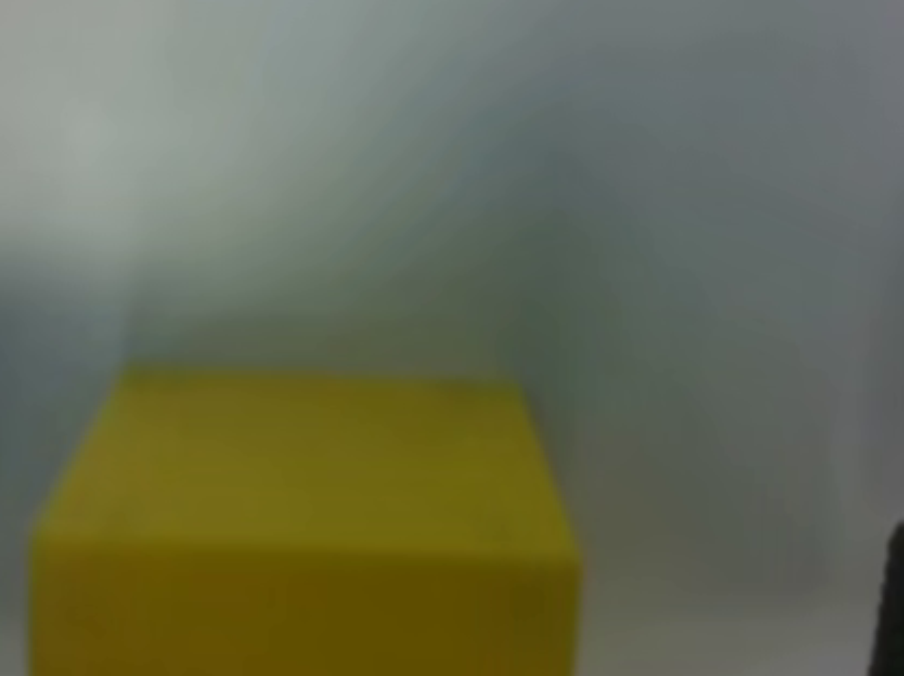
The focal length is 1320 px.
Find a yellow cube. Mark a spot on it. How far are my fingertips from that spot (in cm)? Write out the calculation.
Where the fingertips would meet: pixel (359, 601), depth ≈ 12.0 cm
Yellow cube: pixel (308, 575), depth ≈ 8.9 cm
Forward = object depth - fingertip depth = 8.9 - 12.0 = -3.1 cm
Right of the fingertips ≈ -0.4 cm
Down from the fingertips ≈ -0.9 cm
Straight-line distance = √(forward² + right² + down²) = √((-3.1)² + (-0.4)² + (-0.9)²) = 3.3 cm
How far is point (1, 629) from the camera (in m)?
0.135
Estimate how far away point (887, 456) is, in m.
0.132
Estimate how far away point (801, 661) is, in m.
0.136
